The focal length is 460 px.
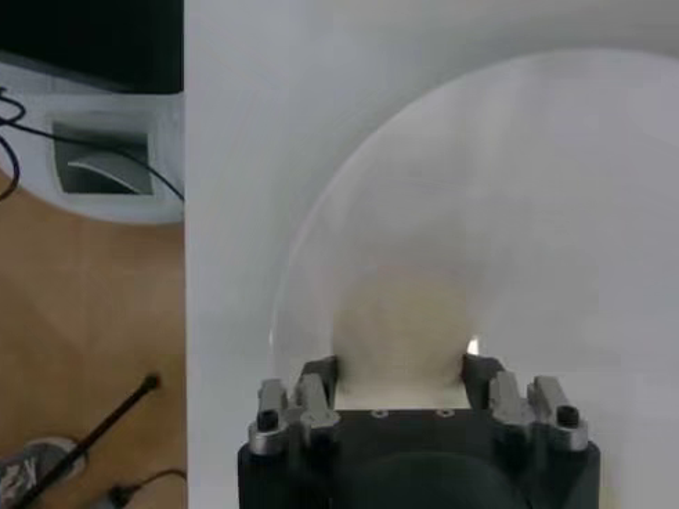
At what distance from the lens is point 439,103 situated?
217mm

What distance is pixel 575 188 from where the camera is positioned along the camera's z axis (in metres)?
0.224

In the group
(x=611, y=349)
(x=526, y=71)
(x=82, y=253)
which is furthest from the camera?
(x=82, y=253)

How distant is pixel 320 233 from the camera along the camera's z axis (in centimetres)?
23.1

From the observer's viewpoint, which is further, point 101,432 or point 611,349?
point 101,432

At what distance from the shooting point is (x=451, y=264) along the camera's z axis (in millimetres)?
240

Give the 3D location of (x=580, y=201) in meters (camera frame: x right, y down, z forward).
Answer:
(0.125, -0.028, 0.225)

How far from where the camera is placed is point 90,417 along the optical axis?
1125 millimetres

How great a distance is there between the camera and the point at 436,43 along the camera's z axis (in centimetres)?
24.2

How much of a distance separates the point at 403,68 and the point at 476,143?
6.1 cm

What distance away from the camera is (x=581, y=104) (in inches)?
8.32

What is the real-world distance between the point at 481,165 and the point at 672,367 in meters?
0.152

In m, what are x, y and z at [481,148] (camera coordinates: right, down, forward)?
(0.072, -0.053, 0.223)

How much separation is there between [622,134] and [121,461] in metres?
1.245

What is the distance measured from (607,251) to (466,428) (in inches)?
5.48

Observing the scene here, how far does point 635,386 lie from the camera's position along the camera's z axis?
0.768 feet

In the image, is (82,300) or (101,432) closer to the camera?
(101,432)

